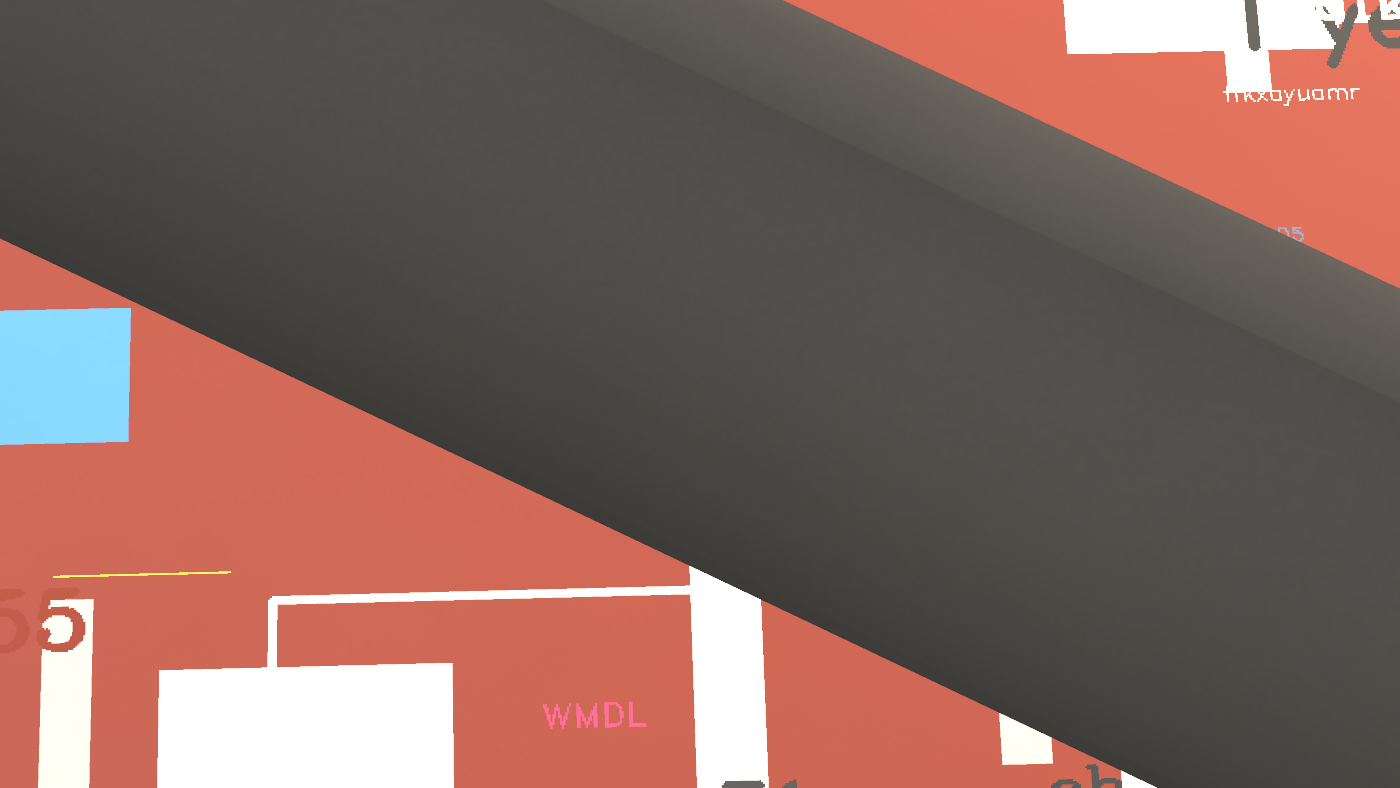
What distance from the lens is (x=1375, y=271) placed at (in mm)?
791

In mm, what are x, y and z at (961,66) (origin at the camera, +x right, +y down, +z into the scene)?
(47, -59, 806)

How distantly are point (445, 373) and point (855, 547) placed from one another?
0.129 feet

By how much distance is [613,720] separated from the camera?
755 mm

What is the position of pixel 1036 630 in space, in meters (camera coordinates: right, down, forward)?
(0.029, 0.021, 0.393)

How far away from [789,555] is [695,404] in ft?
0.056

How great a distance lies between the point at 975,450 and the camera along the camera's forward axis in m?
0.388

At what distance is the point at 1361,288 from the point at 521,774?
1.204 feet

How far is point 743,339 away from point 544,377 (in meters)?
0.018

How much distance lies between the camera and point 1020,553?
390 mm

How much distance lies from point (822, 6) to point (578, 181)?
16.75 inches

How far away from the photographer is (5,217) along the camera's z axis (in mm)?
406

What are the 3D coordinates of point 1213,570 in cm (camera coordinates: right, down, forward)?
(4.4, 1.5, 38.7)

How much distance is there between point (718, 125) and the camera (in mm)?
392

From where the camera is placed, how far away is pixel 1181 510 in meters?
0.387

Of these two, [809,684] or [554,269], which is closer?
[554,269]

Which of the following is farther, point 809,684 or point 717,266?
point 809,684

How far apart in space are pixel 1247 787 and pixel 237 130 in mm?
106

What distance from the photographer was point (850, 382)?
388 mm

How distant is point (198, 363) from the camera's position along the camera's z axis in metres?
0.780
